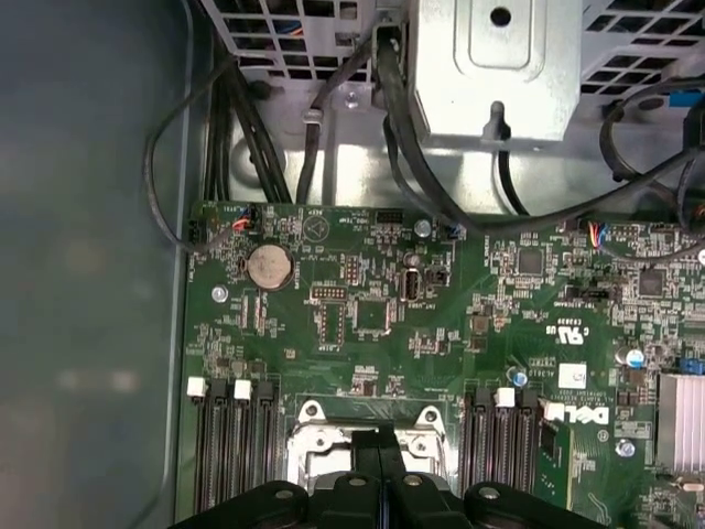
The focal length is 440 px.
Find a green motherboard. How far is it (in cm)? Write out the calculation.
Pixel: (514, 355)
Opposite edges: (183, 360), (698, 369)
Apparent span = √((698 − 183)² + (369 − 360)²) = 515 px
Real span ≈ 23.8 cm
Distance from the camera = focal length × real span / apparent span = 440 × 23.8 / 515 = 20.3 cm
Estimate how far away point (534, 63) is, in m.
0.13
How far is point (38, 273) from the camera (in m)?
0.11
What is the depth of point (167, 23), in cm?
17.9
